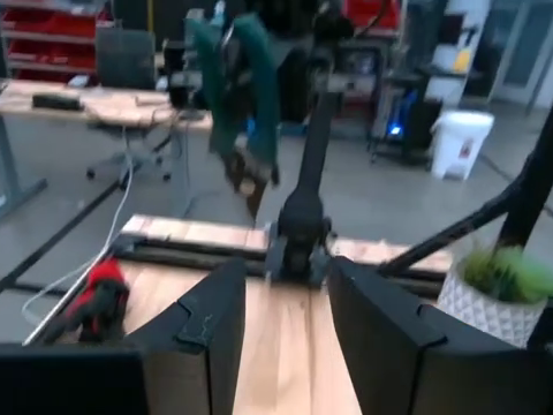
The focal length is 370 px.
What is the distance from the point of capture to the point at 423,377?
5.9cm

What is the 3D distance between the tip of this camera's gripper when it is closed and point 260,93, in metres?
0.137

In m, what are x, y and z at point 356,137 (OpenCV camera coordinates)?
(0.998, -0.877, 4.766)

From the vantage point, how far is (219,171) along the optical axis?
343.4cm

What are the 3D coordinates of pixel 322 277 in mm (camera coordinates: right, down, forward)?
(85, 133, 715)

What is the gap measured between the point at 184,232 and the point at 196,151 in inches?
123.20

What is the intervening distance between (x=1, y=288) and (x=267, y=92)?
217.2cm

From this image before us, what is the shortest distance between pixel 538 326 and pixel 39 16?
208.11 inches

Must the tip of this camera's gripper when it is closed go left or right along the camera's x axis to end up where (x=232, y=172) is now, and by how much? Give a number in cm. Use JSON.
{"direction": "left", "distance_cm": 3.6}

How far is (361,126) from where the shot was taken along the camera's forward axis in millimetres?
4679

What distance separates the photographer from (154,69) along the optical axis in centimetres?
304.4

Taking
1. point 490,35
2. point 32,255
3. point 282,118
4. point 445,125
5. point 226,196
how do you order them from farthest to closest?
point 490,35
point 445,125
point 226,196
point 32,255
point 282,118

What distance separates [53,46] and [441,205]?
4580 millimetres

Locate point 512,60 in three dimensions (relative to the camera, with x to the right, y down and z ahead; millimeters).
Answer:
(3158, -1975, 5175)

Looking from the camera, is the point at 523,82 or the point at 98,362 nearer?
the point at 98,362

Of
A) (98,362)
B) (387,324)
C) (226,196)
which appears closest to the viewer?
(98,362)

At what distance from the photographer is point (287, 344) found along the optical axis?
0.588 metres

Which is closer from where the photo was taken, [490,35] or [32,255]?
[32,255]

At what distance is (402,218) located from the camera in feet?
9.648

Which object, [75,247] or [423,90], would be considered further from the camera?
[423,90]

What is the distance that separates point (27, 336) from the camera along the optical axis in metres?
1.568

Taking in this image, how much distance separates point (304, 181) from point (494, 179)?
3.886m

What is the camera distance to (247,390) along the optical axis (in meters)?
0.506

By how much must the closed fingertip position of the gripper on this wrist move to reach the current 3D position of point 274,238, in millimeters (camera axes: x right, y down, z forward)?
(-9, 47, 711)

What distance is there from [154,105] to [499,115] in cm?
499.2

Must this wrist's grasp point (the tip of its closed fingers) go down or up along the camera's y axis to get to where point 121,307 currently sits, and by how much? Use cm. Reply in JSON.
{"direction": "down", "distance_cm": 13.9}

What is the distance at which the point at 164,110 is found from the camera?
2.106 m
